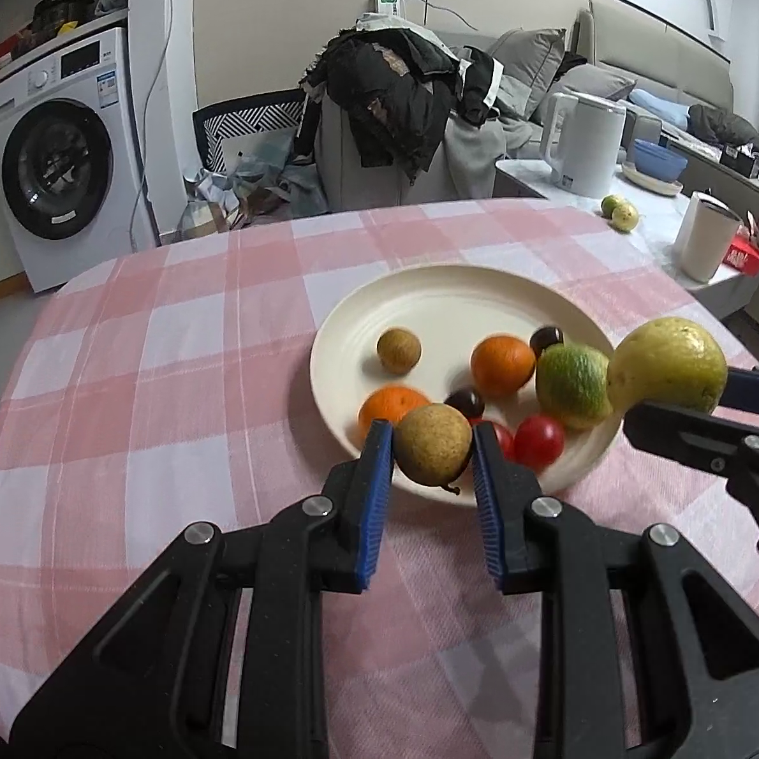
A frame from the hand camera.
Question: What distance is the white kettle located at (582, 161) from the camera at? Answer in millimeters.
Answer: Roughly 896 millimeters.

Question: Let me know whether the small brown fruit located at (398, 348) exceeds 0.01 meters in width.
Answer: Yep.

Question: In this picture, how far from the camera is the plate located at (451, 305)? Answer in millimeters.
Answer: Roughly 344 millimeters.

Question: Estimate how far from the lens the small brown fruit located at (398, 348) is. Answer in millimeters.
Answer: Roughly 272 millimeters.

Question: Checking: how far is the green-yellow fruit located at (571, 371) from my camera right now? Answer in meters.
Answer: Roughly 0.237 meters.

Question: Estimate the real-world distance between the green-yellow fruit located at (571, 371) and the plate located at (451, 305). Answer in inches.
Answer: Roughly 5.4 inches.

